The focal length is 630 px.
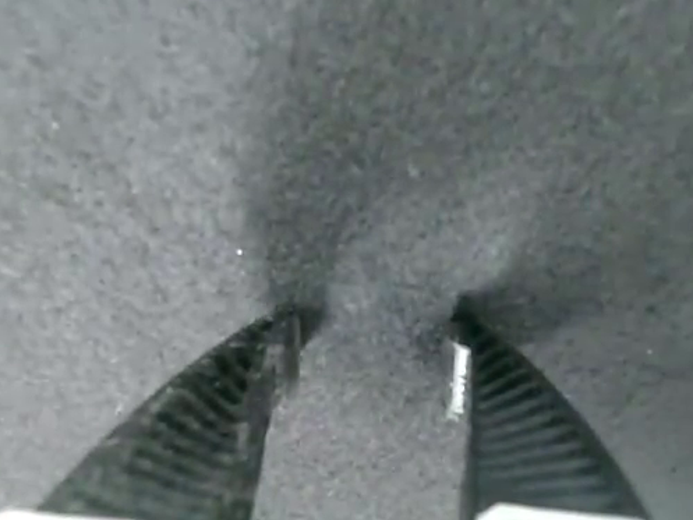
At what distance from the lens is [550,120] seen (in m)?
0.130

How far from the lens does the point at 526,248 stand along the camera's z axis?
148 mm

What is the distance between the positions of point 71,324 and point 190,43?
87 mm

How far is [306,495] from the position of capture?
0.207 m

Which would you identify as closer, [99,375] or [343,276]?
[343,276]

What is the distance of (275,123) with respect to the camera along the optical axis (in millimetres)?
134

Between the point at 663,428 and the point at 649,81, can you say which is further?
the point at 663,428

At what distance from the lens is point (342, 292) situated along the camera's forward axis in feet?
0.521

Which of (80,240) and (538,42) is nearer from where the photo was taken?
(538,42)

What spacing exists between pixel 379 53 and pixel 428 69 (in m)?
0.010

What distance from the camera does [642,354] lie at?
164mm

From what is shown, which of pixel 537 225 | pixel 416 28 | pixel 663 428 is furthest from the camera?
pixel 663 428

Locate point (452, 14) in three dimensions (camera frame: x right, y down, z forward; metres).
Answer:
(0.020, -0.047, 0.120)

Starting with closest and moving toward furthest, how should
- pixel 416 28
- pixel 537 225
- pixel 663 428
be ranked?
pixel 416 28 → pixel 537 225 → pixel 663 428

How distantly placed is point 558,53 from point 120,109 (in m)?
0.091

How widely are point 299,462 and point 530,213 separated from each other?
0.107 meters

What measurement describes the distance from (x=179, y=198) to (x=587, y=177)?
0.092m

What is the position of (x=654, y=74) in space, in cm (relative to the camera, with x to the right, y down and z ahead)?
(6.0, -3.6, 12.3)

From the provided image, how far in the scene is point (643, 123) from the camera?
129 mm

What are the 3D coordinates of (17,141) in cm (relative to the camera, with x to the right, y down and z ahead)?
(-7.3, -2.6, 14.1)

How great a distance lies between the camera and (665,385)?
0.169 metres

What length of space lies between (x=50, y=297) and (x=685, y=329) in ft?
0.530

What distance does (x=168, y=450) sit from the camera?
91 millimetres
